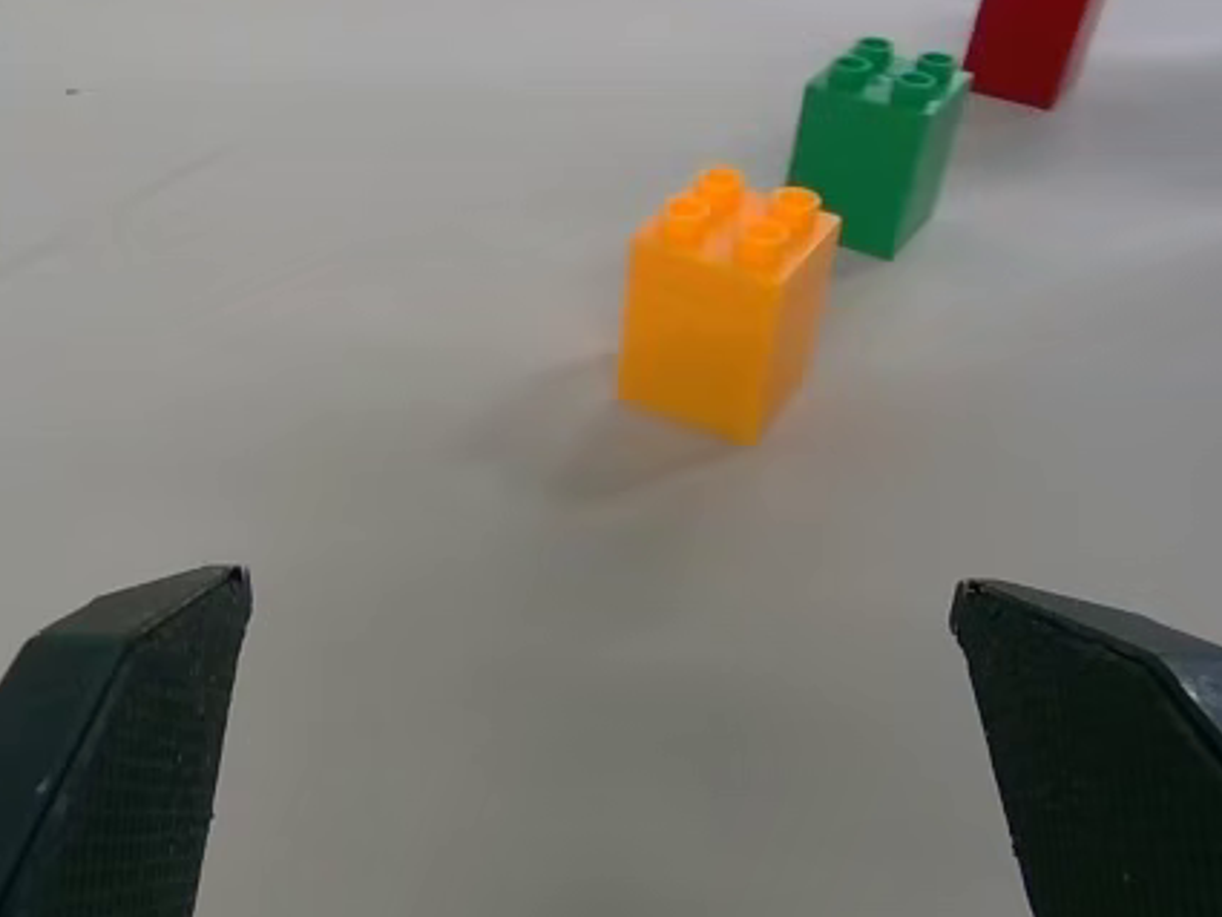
In this shot, the vertical image direction of the orange-yellow cube at (734, 265) with respect to the green cube at (881, 119) is down.
With the camera unmoved, the horizontal direction the green cube at (881, 119) must move in to be centred is left.
